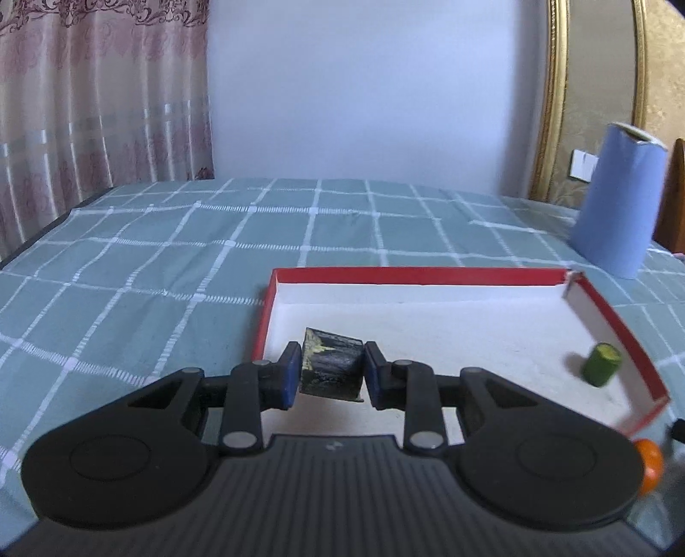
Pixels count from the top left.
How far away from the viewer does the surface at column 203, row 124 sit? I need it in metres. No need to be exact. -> 1.13 m.
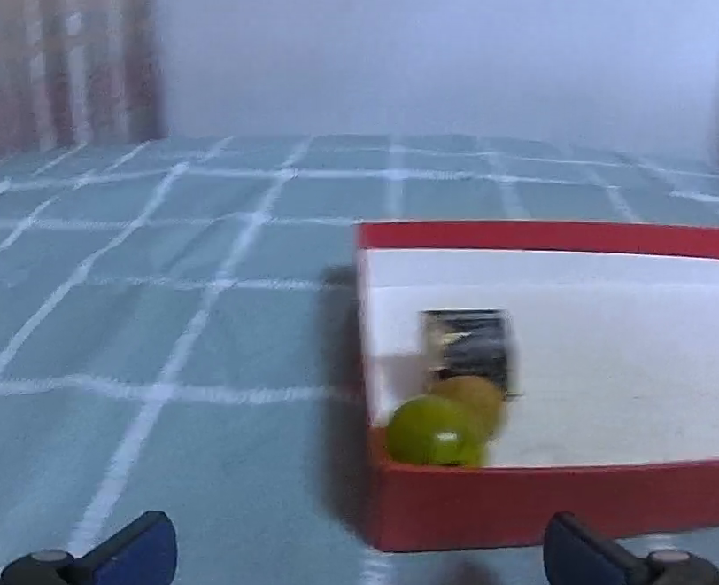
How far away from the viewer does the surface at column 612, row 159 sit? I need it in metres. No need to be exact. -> 0.63 m.
